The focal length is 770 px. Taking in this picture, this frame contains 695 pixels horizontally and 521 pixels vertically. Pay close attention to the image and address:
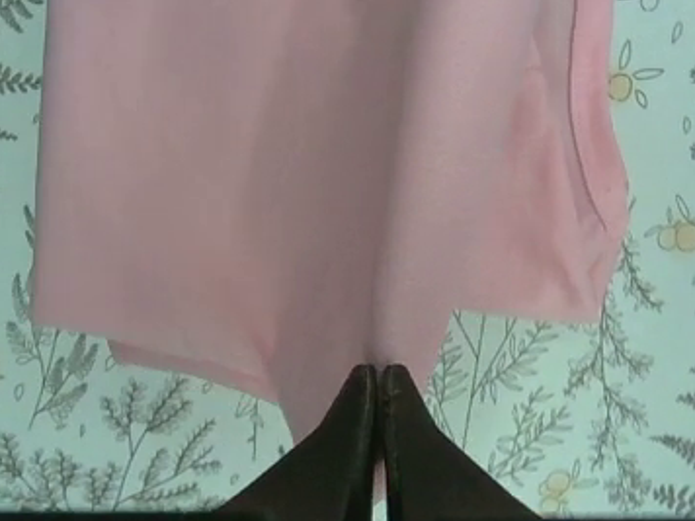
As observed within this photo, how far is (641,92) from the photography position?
10.72 inches

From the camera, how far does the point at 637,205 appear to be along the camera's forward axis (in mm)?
277

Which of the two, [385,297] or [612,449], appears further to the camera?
[612,449]

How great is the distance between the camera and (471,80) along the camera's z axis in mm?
157

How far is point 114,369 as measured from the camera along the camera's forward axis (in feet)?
0.95

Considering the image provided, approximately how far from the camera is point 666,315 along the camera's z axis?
28.2 centimetres

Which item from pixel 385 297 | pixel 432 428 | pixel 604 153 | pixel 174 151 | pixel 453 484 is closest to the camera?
pixel 453 484

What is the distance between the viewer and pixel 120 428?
29.3cm

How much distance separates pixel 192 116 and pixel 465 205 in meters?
0.07

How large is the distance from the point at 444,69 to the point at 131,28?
0.241ft

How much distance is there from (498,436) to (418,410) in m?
0.18

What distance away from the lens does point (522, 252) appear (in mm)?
278

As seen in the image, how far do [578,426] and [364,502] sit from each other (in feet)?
0.74

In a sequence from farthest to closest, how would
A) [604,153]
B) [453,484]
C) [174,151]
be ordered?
1. [604,153]
2. [174,151]
3. [453,484]

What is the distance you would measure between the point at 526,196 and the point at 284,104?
129 mm

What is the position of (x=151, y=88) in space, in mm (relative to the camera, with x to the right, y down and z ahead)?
(-45, -39, 180)

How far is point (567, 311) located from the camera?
0.28 metres

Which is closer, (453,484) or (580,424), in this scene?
(453,484)

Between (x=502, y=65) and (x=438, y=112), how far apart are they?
0.056 ft

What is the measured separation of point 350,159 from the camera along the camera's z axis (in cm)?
16.6

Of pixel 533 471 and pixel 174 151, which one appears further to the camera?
pixel 533 471

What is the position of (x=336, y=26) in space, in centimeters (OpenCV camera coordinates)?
(-0.2, -5.0, 16.6)

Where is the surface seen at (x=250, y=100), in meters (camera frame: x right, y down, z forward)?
(-0.022, -0.036, 0.175)
